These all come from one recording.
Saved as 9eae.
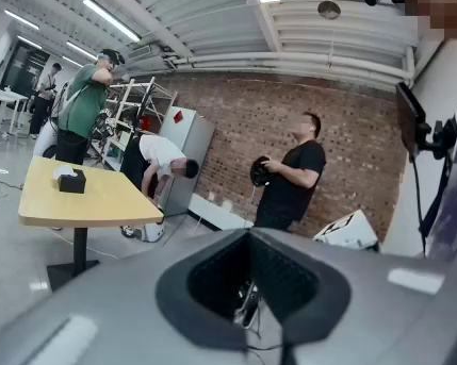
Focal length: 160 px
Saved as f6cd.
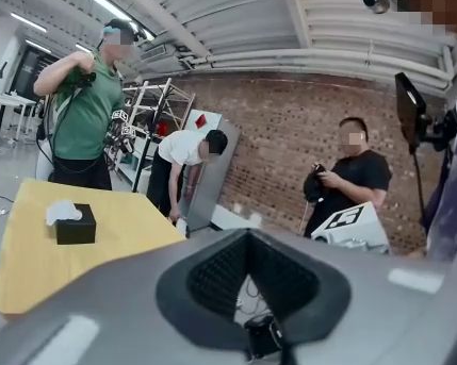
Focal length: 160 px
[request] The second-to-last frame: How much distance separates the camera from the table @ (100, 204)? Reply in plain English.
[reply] The table @ (100, 204) is at a depth of 0.63 m.
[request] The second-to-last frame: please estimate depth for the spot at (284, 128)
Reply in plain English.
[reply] The z-distance from the camera to the spot at (284, 128) is 1.90 m.
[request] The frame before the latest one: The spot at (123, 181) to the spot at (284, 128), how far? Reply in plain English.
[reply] The distance from the spot at (123, 181) to the spot at (284, 128) is 1.83 m.
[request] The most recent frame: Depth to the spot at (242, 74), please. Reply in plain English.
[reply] In camera coordinates, the spot at (242, 74) has a depth of 2.22 m.
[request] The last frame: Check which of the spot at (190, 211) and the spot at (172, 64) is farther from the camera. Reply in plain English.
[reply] Ranking the spot at (190, 211) and the spot at (172, 64) by depth, the farther comes out as the spot at (172, 64).
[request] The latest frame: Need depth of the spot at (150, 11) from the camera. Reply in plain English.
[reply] Measured from the camera, the spot at (150, 11) is 1.38 m away.
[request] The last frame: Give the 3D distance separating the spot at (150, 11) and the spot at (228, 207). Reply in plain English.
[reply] Going straight from the spot at (150, 11) to the spot at (228, 207) covers 3.08 m.
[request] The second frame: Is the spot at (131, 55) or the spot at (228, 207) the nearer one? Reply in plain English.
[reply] The nearer to the camera, of the spot at (131, 55) and the spot at (228, 207), is the spot at (228, 207).
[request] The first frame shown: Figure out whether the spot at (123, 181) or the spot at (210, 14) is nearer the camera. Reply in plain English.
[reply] Of the spot at (210, 14) and the spot at (123, 181), the one in front from the camera's view is the spot at (123, 181).
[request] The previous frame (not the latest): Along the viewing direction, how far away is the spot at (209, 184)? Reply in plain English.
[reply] The estimated depth of the spot at (209, 184) from the camera is 2.45 m.
